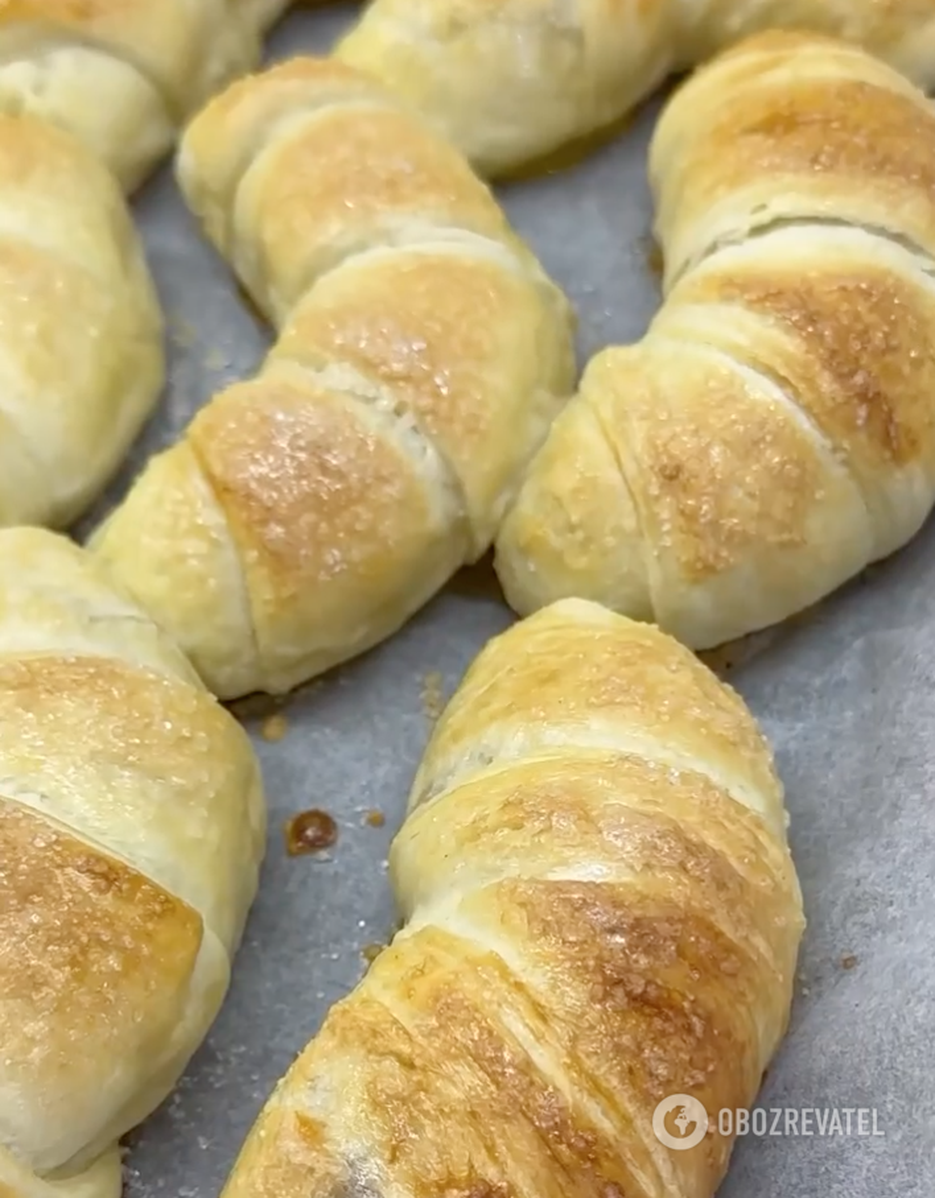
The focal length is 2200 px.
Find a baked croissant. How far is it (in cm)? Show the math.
Position in the image: (340, 387)
Edges: (276, 688), (398, 107)
Span in the image = √((398 − 276)² + (688 − 107)²) = 594 px
True span ≈ 9.5 cm
Depth = focal length × true span / span in the image = 2200 × 9.5 / 594 = 35.2 cm
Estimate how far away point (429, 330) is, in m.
0.353
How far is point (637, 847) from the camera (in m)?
0.303
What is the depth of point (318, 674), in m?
0.359
